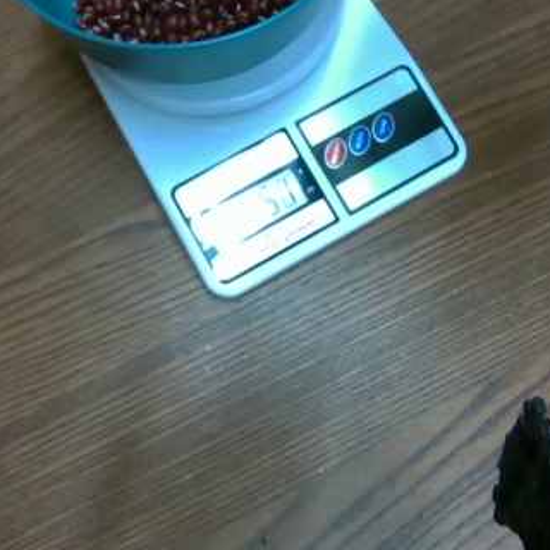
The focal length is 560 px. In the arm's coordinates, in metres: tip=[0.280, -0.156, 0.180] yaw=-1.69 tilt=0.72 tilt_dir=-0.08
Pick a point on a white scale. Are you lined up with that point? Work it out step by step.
White scale: at (284, 152)
Spot straight below the gripper: (255, 411)
Offset right in the picture ≈ 0.015 m
Offset up in the picture ≈ 0.127 m
Picture right, in the arm's axes = (cos(yaw), sin(yaw)) = (cos(-1.69), sin(-1.69)) = (-0.119, -0.993)
Picture up, in the arm's axes = (-sin(yaw), cos(yaw)) = (0.993, -0.119)
Move = offset right × picture right + offset up × picture up = 0.015 × (-0.119, -0.993) + 0.127 × (0.993, -0.119) = (0.124, -0.030) m
New position = tip + move = (0.280, -0.156) + (0.124, -0.030) = (0.404, -0.186) m
Length of the move = √(0.124² + (-0.030)²) = 0.128 m
Lined up (within 0.02 m)? 0.128 ≥ 0.02, so no
